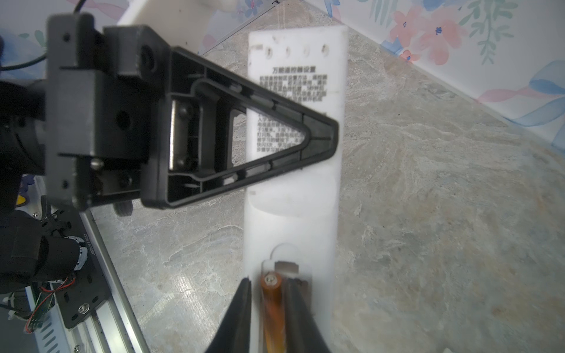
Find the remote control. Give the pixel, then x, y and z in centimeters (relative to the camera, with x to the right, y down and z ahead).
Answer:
(294, 214), at (1.3, 1.7, 9.7)

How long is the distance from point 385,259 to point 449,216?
131 millimetres

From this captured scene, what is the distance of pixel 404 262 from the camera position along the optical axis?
0.306 m

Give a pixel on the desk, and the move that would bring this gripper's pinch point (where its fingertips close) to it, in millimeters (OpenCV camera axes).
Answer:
(427,183), offset (283, -40, 253)

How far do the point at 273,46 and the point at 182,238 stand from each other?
339mm

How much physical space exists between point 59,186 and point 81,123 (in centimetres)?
2.2

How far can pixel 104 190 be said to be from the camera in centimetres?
7.9

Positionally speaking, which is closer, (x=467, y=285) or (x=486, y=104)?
(x=467, y=285)

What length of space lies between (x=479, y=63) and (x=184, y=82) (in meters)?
0.560

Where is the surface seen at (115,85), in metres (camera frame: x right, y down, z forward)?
(-0.055, -0.031, 0.072)

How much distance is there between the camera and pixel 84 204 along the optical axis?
0.071 metres

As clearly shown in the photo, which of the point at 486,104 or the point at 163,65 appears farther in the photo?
the point at 486,104

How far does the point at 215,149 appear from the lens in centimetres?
11.1

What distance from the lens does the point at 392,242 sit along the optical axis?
31.8 cm

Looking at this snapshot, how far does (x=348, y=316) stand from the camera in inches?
11.31

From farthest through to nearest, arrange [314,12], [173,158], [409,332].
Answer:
[314,12] > [409,332] > [173,158]

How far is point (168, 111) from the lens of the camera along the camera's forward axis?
0.276 feet

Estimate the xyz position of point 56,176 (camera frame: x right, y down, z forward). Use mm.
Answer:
(-73, 0, 69)

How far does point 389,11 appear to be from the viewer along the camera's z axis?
44.6 cm
